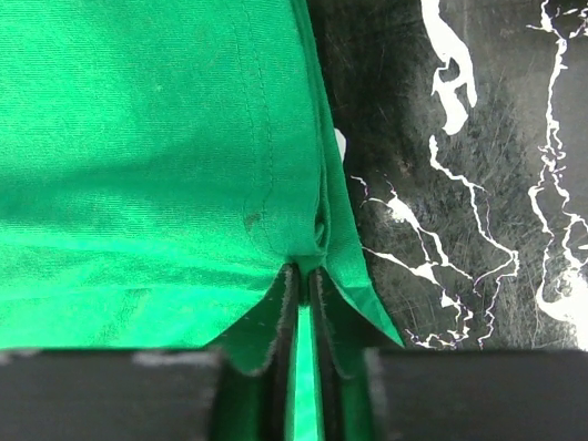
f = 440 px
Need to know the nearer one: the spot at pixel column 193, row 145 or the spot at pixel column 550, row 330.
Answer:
the spot at pixel column 193, row 145
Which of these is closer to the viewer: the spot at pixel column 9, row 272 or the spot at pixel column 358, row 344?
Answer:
the spot at pixel column 358, row 344
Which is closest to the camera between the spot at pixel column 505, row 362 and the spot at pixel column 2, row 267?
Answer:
the spot at pixel column 505, row 362
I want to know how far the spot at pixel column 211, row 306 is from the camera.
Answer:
16.3 cm
